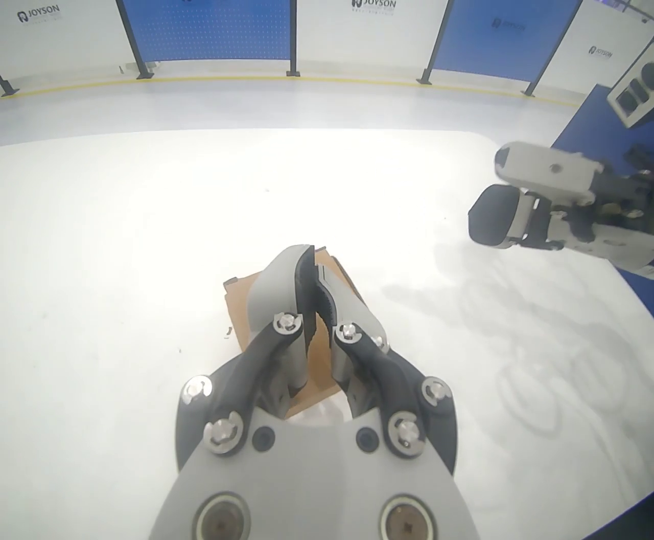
The range from the camera to the surface at (225,309) is 0.239 meters.
The surface at (143,301) sits 0.236 meters from the camera.
From the viewpoint of this photo, the surface at (335,247) is 0.295 meters away.
Seen from the camera, the surface at (123,45) lies further off than the surface at (204,248) by about 1.856 meters.
The depth at the surface at (398,295) is 0.263 meters.
Measured point to point, the surface at (150,335) and the surface at (143,301) are 0.039 meters apart.
